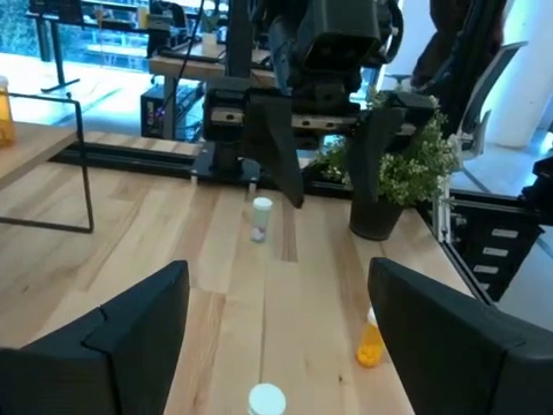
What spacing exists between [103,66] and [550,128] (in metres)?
4.711

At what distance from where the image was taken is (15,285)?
1.284 ft

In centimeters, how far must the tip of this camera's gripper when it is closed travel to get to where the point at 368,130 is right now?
20.6

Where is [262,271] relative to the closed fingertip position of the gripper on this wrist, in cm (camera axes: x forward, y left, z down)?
(37.4, 2.0, 6.3)

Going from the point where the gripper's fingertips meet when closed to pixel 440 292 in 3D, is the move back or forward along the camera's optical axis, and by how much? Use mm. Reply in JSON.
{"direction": "back", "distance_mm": 26}

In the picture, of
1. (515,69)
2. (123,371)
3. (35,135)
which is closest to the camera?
(123,371)

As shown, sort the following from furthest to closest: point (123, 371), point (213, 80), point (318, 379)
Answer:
point (318, 379) → point (213, 80) → point (123, 371)

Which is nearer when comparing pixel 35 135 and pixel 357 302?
pixel 35 135

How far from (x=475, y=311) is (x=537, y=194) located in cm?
80.1

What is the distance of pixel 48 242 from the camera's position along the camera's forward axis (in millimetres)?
465

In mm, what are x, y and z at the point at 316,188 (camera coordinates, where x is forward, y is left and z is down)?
(705, -72, -35)

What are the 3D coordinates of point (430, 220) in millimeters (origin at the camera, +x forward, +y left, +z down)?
(682, -269, 24)

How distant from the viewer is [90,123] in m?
2.992

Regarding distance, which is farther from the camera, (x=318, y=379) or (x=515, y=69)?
(x=515, y=69)

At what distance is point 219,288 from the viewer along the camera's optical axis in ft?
1.455

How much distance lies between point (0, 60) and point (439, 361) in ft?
16.734

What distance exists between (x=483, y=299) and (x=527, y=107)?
427.8 cm

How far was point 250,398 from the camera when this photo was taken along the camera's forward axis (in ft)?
0.847

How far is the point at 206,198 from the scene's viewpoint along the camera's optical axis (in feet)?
2.083

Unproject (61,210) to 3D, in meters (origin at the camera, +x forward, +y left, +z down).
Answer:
(0.534, 0.324, 0.004)

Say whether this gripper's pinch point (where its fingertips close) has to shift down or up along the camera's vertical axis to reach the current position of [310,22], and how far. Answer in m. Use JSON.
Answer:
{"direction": "up", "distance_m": 0.148}

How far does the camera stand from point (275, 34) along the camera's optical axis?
34.6cm

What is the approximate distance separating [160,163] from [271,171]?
0.470 meters

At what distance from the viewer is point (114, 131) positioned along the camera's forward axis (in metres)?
2.910

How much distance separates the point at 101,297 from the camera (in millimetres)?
397

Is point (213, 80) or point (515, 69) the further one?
point (515, 69)

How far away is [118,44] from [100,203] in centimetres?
380.5
